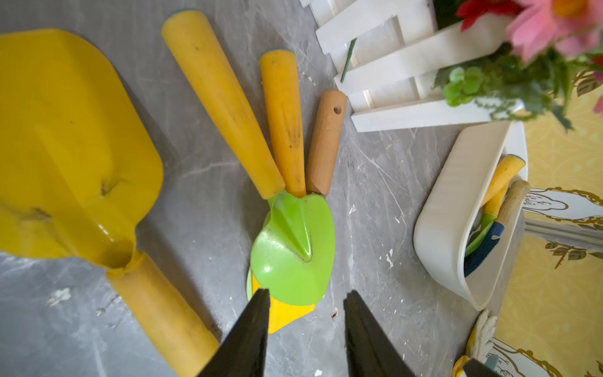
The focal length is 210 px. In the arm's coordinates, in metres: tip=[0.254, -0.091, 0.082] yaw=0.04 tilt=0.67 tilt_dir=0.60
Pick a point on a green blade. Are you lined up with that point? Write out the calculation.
Green blade: pixel (294, 251)
Where the gripper would land if lowered vertically: (260, 258)
Gap right in the picture ~ 0.023 m
Gap up in the picture ~ 0.000 m
Picture right, in the arm's axes = (cos(yaw), sin(yaw)) = (cos(0.04), sin(0.04)) = (0.999, 0.040)
Picture up, in the arm's axes = (-sin(yaw), cos(yaw)) = (-0.040, 0.999)
Move = gap right * picture right + gap up * picture up = 0.023 * (0.999, 0.040) + 0.000 * (-0.040, 0.999) = (0.023, 0.001) m
Goal = tip + move = (0.254, -0.091) + (0.023, 0.001) = (0.277, -0.090) m
Distance to move = sqrt(0.023**2 + 0.001**2) = 0.023 m
Lined up (within 0.02 m)? 0.023 >= 0.02, so no
